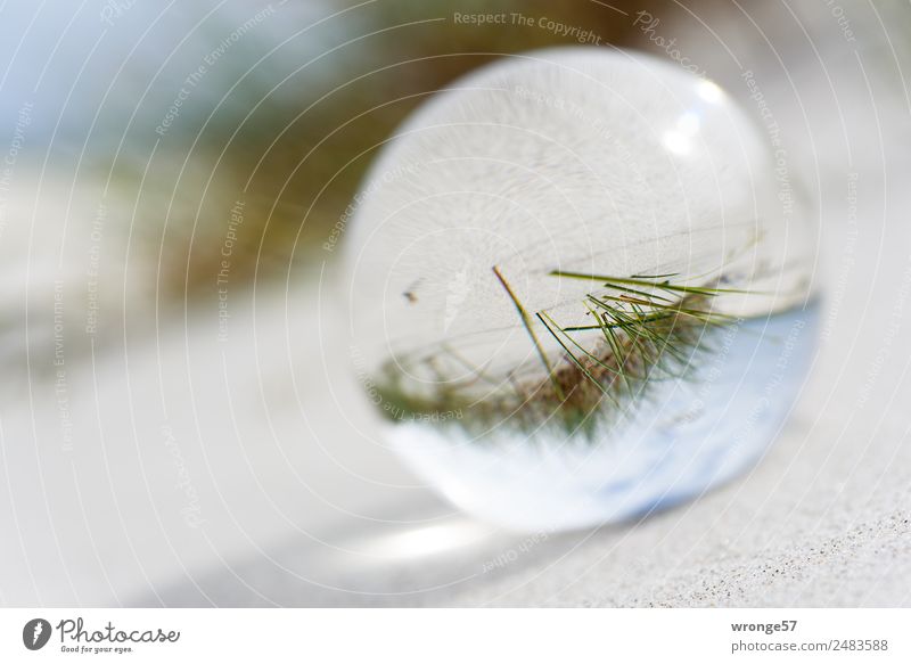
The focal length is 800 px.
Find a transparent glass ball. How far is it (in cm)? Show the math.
Pixel: (581, 289)
Opposite edges: (533, 529), (625, 54)
Size in the image = sqrt((625 - 533)**2 + (529 - 54)**2) = 484 px
Actual size ~ 8.0 cm
Distance = focal length * actual size / size in the image = 800 * 8.0 / 484 = 13.2 cm
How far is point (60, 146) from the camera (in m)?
0.13
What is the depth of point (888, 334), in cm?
14.1
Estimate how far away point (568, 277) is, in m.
0.13
